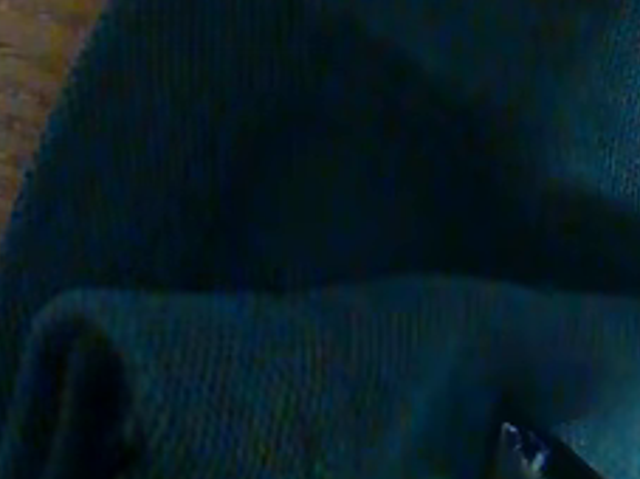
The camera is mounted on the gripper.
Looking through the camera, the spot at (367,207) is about 10 centimeters away.
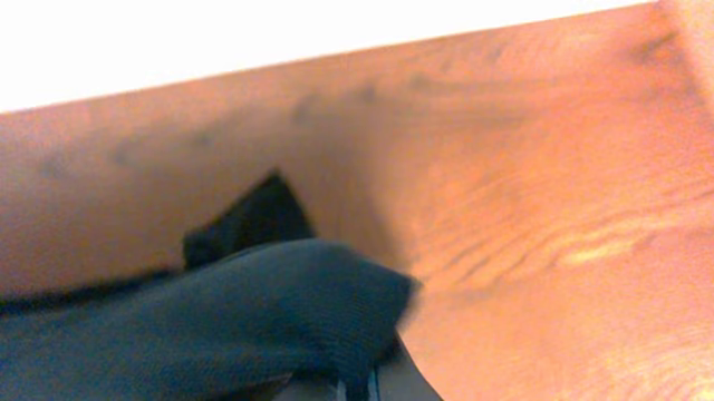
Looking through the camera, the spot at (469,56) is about 50 centimeters away.
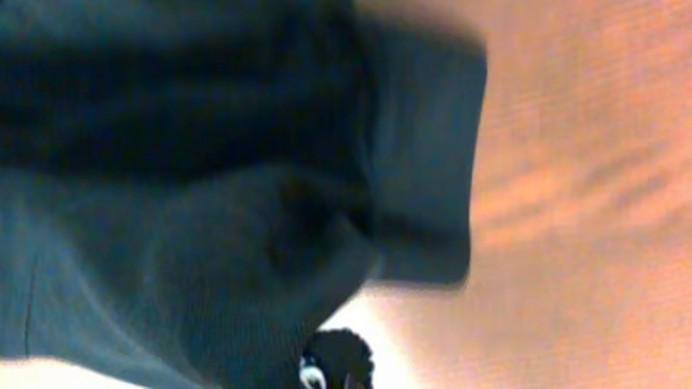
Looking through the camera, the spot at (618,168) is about 36 centimeters away.
